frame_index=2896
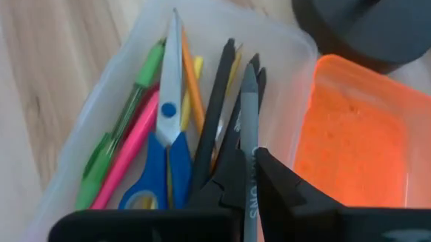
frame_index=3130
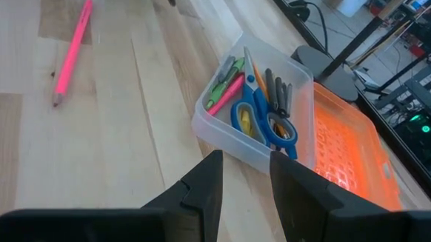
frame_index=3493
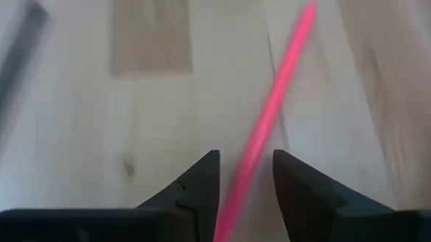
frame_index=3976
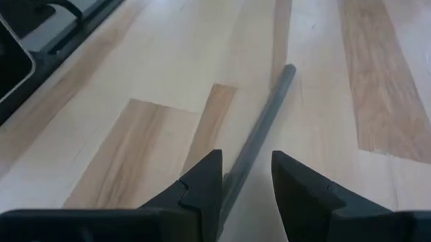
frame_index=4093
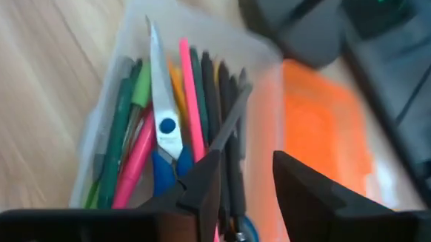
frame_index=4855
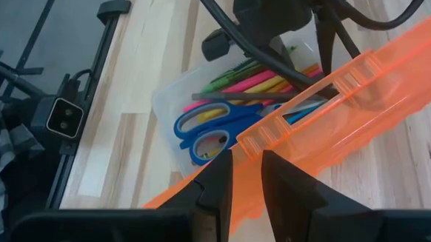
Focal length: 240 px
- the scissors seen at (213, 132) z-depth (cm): 27.7
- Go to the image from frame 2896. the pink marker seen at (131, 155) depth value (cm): 16.2
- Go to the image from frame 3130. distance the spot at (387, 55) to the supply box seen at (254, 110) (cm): 394.0
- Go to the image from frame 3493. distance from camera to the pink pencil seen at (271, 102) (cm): 12.4
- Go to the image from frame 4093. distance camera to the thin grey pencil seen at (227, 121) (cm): 17.4
